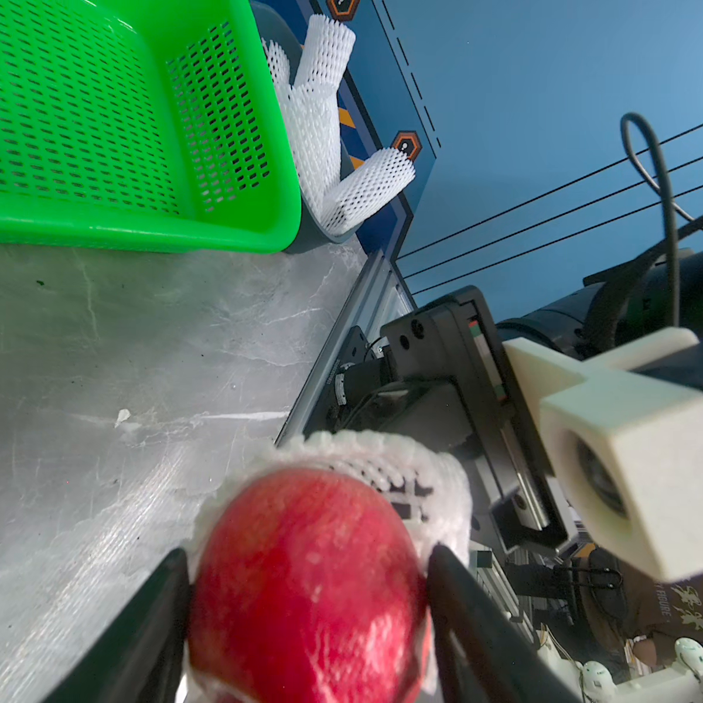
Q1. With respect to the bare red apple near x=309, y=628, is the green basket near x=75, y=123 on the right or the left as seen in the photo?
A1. left

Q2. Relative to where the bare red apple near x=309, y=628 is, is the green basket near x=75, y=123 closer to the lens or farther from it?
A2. farther

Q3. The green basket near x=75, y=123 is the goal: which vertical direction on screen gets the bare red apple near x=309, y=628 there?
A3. up

